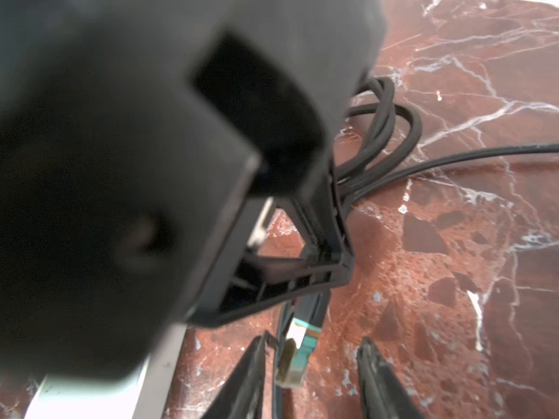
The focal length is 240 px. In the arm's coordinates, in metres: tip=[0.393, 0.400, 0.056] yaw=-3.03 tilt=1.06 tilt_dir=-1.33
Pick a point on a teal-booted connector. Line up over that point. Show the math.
Teal-booted connector: pixel (297, 348)
Going straight down, the gripper lands at: (305, 346)
Error right in the picture: about -0.002 m
Error up in the picture: about -0.001 m
Picture right, in the arm's axes = (cos(yaw), sin(yaw)) = (cos(-3.03), sin(-3.03)) = (-0.994, -0.111)
Picture up, in the arm's axes = (-sin(yaw), cos(yaw)) = (0.111, -0.994)
Move = error right * picture right + error up * picture up = -0.002 * (-0.994, -0.111) + (-0.001) * (0.111, -0.994) = (0.002, 0.001) m
Target = tip + move = (0.393, 0.400) + (0.002, 0.001) = (0.395, 0.401) m
Distance to move = sqrt(0.002^2 + 0.001^2) = 0.002 m
Already lined up (within 0.02 m)? 0.002 < 0.02, so yes
